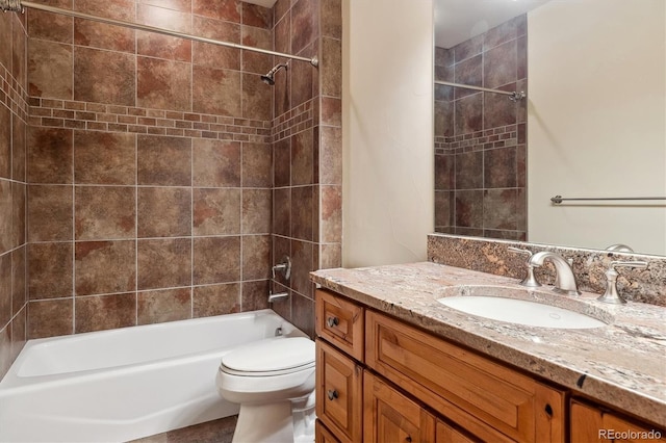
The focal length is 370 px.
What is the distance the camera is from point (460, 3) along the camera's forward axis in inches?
63.9

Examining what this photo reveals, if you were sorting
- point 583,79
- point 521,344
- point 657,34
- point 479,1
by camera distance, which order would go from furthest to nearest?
1. point 479,1
2. point 583,79
3. point 657,34
4. point 521,344

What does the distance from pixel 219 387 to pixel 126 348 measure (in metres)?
1.01

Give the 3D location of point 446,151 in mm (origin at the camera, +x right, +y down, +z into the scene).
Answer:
(524, -323, 1701)

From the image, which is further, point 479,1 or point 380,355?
point 479,1

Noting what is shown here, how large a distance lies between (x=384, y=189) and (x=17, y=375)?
1.92m

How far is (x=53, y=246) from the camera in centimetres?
216

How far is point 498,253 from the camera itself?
4.42 ft

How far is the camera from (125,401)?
1782mm

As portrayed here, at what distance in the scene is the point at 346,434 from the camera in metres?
1.14

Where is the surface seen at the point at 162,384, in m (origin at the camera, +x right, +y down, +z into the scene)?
(-0.85, 0.81, 1.85)

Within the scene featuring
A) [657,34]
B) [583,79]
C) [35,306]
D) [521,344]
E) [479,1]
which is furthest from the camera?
[35,306]

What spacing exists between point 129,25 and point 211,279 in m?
1.57

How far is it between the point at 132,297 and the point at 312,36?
195cm

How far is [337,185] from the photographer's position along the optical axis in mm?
2043

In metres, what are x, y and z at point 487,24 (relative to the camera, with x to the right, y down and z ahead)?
(0.63, -0.80, 1.51)

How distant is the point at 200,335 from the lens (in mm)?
2469

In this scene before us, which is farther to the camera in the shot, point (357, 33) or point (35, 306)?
point (35, 306)

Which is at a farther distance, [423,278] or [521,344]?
[423,278]

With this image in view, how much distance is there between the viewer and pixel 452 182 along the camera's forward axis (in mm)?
1674

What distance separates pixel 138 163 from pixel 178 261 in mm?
676

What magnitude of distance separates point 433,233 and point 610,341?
1027mm

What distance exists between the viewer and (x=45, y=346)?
2.06 m
